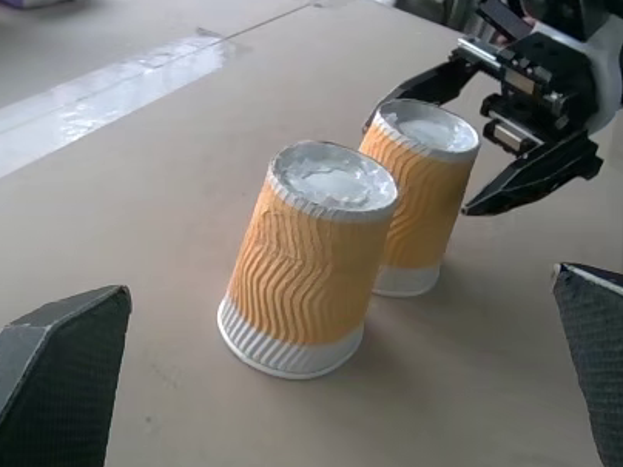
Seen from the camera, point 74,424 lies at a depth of 7.4 cm.
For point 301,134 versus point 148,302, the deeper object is point 301,134.
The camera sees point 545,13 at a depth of 32.8 cm.
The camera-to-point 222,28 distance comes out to 58.1 cm.
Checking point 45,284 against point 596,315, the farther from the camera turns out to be point 45,284.
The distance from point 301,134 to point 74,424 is 38.4 cm.
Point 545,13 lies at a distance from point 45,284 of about 28.4 cm.
